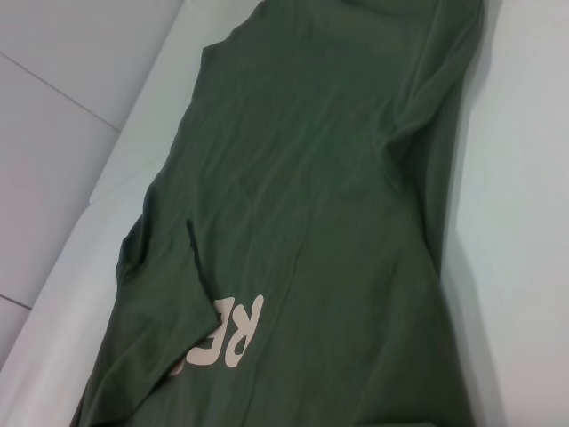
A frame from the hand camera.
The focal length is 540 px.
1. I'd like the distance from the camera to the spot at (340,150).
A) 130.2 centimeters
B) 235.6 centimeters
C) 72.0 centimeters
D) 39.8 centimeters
D
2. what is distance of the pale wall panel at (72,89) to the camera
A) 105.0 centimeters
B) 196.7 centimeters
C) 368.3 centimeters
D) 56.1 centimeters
A
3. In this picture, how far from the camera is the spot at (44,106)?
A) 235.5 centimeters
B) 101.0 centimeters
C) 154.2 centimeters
B
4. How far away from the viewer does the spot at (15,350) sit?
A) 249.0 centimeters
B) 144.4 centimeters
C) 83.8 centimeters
C
